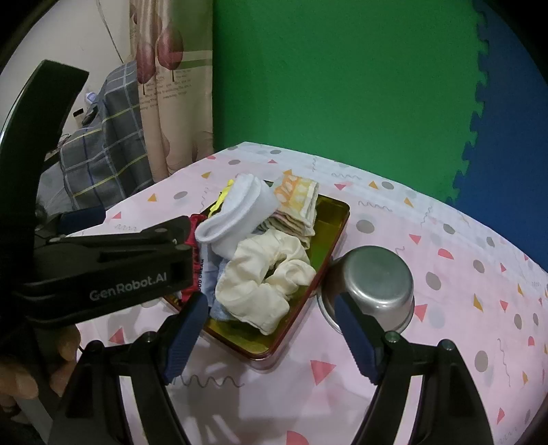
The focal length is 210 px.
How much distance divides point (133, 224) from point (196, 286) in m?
0.246

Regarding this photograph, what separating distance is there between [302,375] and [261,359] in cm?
5.8

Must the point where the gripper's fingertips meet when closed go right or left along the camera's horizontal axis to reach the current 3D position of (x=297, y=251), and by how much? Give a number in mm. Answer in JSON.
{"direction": "right", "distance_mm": 25}

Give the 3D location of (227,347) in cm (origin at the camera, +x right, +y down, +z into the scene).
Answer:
(-4.4, 11.4, 19.1)

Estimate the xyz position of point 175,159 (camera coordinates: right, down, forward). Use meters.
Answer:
(-0.279, -0.228, 0.548)

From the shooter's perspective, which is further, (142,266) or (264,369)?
(264,369)

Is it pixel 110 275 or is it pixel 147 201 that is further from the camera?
pixel 147 201

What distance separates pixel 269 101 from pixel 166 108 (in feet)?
0.971

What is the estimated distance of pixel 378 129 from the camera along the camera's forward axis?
1.310 feet

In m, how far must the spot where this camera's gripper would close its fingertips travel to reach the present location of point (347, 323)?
0.052

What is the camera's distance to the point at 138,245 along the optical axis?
0.273ft

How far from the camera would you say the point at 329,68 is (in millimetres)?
375

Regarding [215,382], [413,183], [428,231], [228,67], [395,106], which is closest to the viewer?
[215,382]

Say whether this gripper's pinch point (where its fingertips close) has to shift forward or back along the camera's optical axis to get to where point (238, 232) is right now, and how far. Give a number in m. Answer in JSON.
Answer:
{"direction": "forward", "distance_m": 0.066}

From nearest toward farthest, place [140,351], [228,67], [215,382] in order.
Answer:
[140,351] < [215,382] < [228,67]

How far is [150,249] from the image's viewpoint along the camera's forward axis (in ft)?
0.266

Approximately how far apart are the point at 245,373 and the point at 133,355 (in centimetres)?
14.4

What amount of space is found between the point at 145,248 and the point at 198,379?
0.159m

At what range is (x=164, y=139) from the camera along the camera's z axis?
50.0 centimetres

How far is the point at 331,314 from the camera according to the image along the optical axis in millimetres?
213

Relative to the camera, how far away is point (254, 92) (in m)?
0.539

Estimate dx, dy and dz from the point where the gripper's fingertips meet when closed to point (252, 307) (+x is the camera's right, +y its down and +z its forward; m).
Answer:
(-0.015, 0.022, 0.039)

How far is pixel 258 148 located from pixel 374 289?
531mm

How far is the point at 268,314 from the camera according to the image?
0.556 feet

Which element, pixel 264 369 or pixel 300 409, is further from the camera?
pixel 264 369

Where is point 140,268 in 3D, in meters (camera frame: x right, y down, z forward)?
(-0.051, 0.012, 0.072)

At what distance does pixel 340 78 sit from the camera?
0.378 metres
